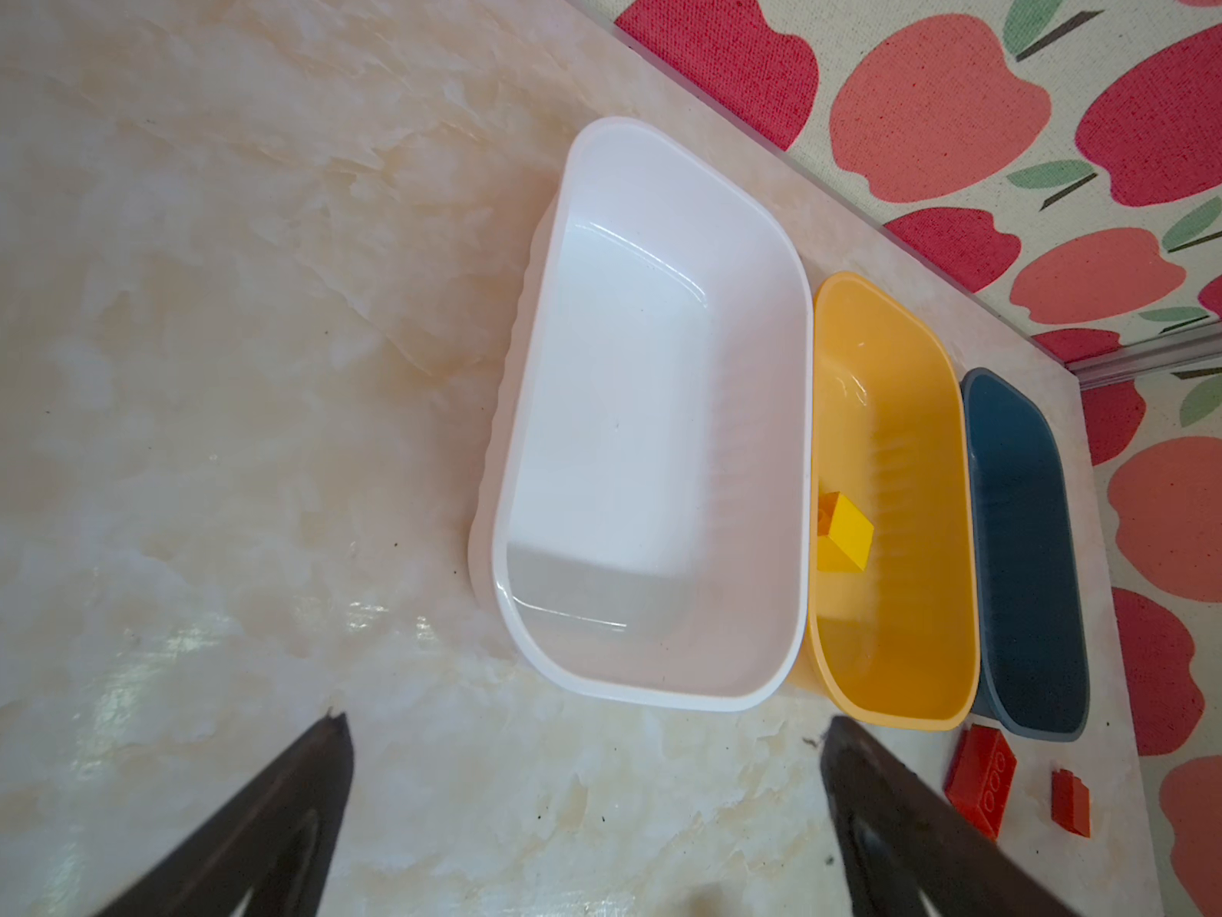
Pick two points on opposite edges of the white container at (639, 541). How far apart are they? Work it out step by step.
Real span: about 24.6 cm
Opposite edges: (614, 698), (717, 173)
Span in pixels = sqrt((717 - 614)^2 + (698 - 173)^2) = 535 px
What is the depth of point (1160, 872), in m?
0.581
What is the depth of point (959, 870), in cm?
6.1
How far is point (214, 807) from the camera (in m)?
0.177
